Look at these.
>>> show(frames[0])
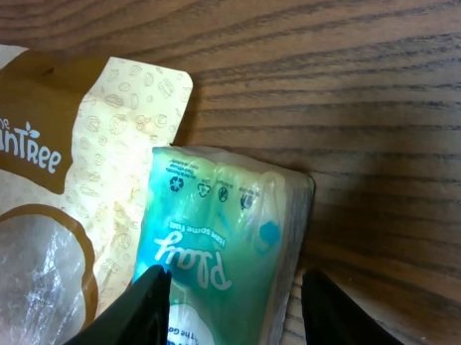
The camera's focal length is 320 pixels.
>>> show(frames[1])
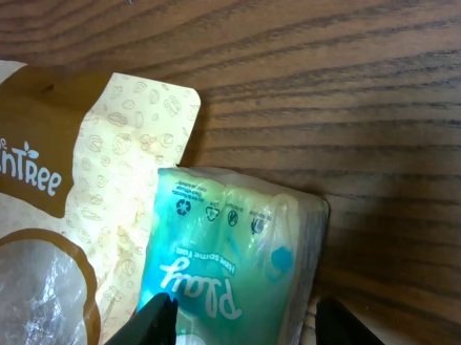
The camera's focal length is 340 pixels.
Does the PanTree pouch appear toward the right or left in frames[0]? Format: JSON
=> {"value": "left"}
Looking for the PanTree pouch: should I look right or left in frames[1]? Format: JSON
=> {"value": "left"}
